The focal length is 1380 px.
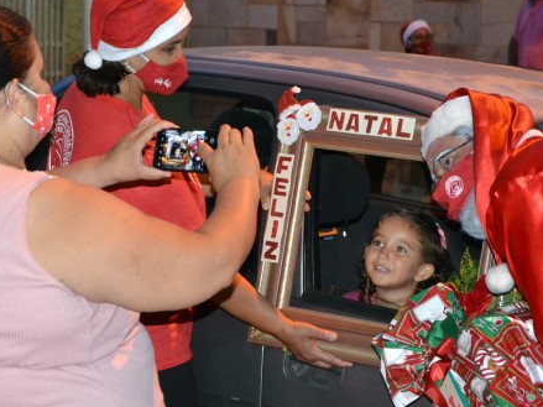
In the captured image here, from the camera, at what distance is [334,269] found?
4.51 m

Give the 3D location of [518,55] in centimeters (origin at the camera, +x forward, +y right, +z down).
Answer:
(977, 176, -105)

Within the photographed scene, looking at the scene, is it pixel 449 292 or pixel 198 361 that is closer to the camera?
pixel 449 292

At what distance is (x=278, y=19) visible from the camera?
12.6 m

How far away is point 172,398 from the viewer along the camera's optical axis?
3.61m

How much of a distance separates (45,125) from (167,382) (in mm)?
1175

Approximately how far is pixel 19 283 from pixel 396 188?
2892mm

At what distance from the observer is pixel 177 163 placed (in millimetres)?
2910

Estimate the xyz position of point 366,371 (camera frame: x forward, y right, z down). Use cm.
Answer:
(345, 24, 42)

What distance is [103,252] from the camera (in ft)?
7.79

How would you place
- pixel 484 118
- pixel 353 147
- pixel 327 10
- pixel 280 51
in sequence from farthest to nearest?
pixel 327 10 → pixel 280 51 → pixel 353 147 → pixel 484 118

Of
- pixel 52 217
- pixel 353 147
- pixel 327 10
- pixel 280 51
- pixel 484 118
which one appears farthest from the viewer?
pixel 327 10

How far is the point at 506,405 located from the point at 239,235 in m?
0.69

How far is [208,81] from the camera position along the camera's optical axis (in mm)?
4096

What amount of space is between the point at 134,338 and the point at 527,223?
786 millimetres

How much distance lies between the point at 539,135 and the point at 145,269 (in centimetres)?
102

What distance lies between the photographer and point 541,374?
2780 mm

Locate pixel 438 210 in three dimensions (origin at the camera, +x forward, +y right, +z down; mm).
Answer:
(4508, 545, 24)

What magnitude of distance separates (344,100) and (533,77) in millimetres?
803

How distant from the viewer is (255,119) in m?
4.21

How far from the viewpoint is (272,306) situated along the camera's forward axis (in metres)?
3.63

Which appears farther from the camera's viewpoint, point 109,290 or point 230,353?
point 230,353

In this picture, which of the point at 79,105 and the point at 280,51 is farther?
the point at 280,51
